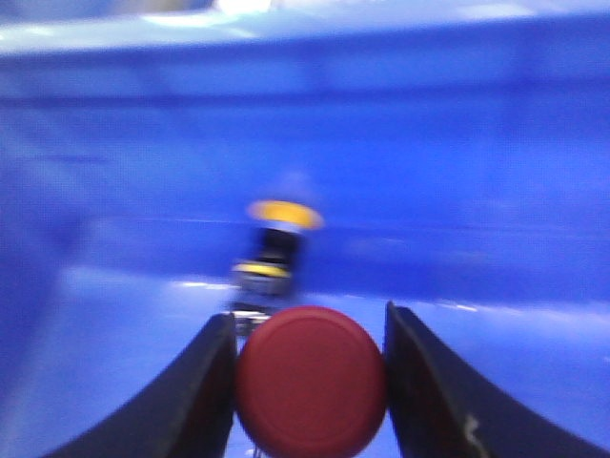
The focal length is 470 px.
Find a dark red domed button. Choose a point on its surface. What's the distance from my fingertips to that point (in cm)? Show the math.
Where the fingertips would meet: pixel (311, 345), depth: about 11.7 cm
Dark red domed button: pixel (312, 369), depth: about 10.5 cm
Forward = object depth - fingertip depth = 10.5 - 11.7 = -1.2 cm
Right of the fingertips: about 0.0 cm
Down from the fingertips: about 0.2 cm
Distance = sqrt(forward^2 + right^2 + down^2) = sqrt((-1.2)^2 + 0.0^2 + 0.2^2) = 1.2 cm
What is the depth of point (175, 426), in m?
0.07
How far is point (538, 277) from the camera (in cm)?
23.9
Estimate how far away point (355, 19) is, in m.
0.15
